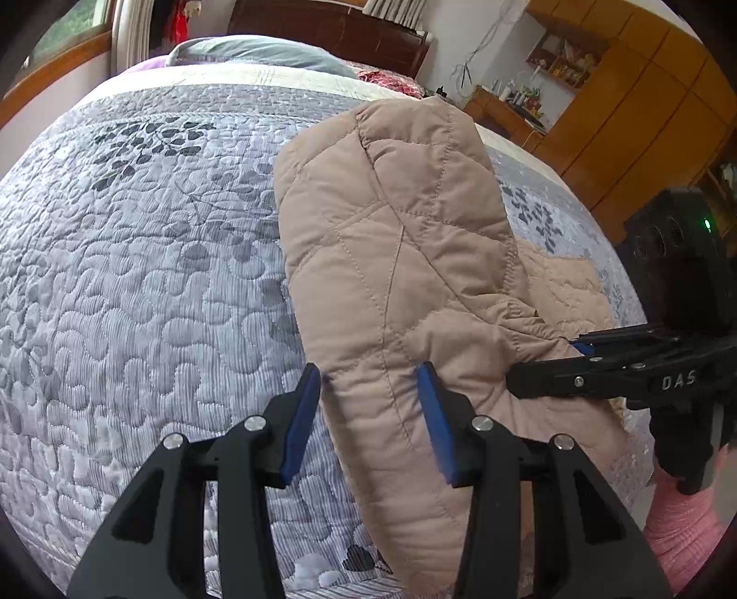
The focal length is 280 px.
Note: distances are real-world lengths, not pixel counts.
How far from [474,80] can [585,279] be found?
320.2 centimetres

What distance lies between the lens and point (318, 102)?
0.375 meters

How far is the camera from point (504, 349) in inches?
5.17

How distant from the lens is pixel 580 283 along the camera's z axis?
258mm

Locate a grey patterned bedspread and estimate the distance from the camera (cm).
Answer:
[139, 277], 14.8 cm

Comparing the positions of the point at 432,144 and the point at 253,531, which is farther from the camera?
the point at 432,144

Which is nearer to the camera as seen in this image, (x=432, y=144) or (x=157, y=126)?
(x=432, y=144)

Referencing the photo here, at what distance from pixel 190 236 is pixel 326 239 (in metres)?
0.118

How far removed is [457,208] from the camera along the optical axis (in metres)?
0.151

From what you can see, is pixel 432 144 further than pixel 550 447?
Yes

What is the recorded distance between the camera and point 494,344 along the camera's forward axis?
130mm

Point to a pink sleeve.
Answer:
(682,531)

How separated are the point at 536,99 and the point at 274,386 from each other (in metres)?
3.658

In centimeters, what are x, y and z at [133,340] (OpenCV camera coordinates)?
(-14.6, 2.2, 12.9)

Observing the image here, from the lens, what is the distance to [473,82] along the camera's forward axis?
2221mm

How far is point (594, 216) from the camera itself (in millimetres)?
1379

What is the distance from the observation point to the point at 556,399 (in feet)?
0.408

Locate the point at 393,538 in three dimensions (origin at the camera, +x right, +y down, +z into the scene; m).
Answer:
(0.010, 0.101, 0.091)

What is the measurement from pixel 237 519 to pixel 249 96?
19.33 inches
